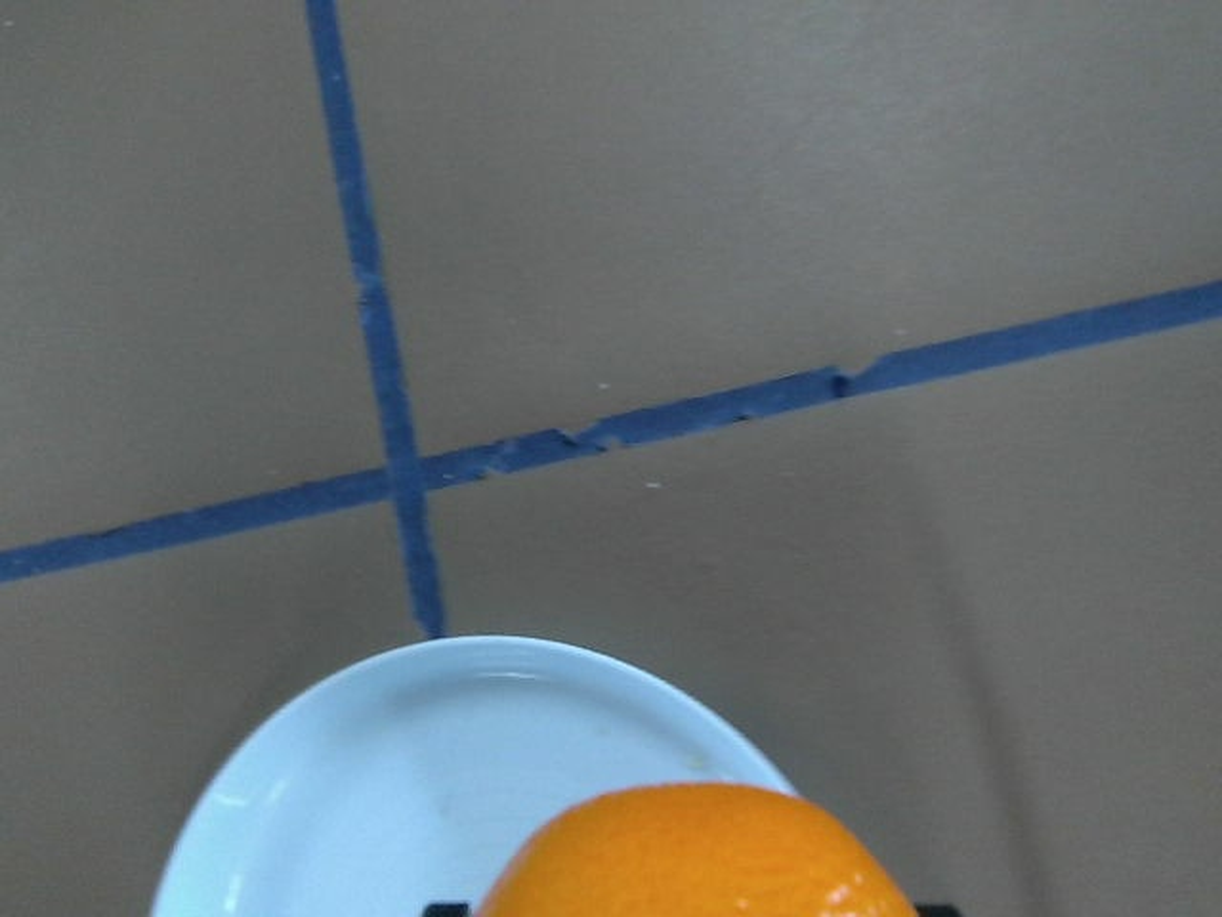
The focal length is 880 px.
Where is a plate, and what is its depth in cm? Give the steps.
Pixel: (384, 797)
Edge pixels: (166, 868), (678, 691)
Size in the image = sqrt((678 - 166)^2 + (868 - 691)^2) = 542 px
True size ≈ 14.6 cm
Distance = focal length * true size / size in the image = 880 * 14.6 / 542 = 23.7 cm
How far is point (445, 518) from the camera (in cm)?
25.8
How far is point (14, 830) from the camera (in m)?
0.265
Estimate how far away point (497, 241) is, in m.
0.267
